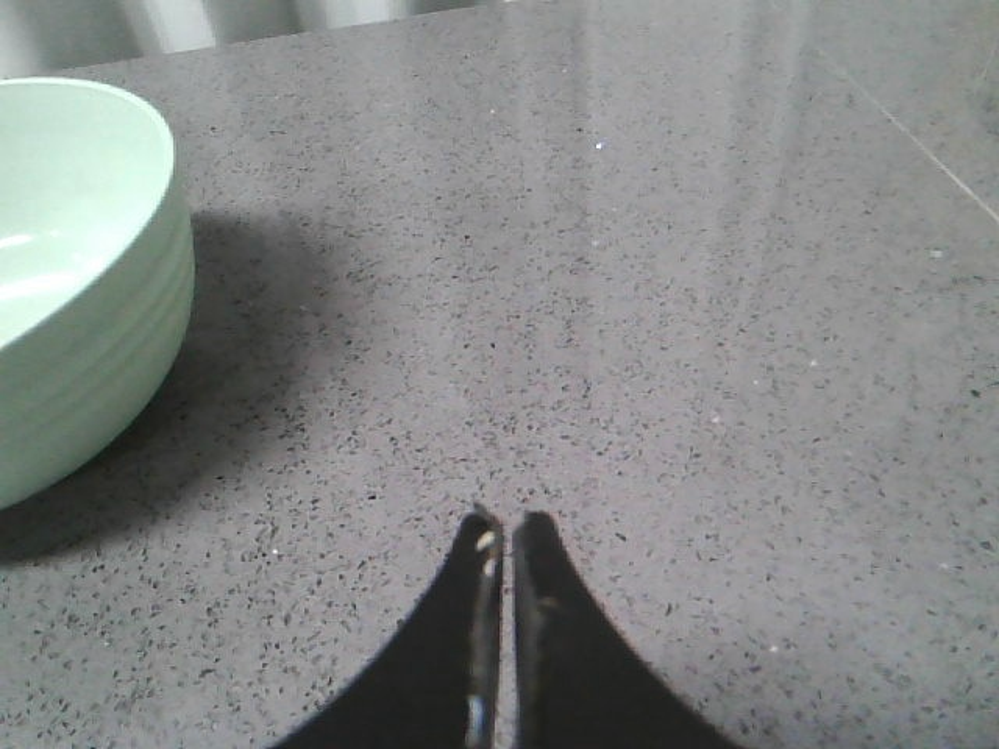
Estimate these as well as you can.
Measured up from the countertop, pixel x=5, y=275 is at 3cm.
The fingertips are 12cm off the countertop.
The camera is 23cm above the countertop.
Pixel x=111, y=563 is 0cm above the countertop.
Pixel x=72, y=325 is 9cm above the countertop.
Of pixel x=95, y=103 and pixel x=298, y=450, pixel x=298, y=450 is lower.
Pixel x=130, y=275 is 9cm above the countertop.
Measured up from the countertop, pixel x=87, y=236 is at 4cm.
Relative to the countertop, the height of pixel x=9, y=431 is 7cm.
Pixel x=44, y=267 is 3cm above the countertop.
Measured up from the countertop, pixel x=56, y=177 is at 6cm.
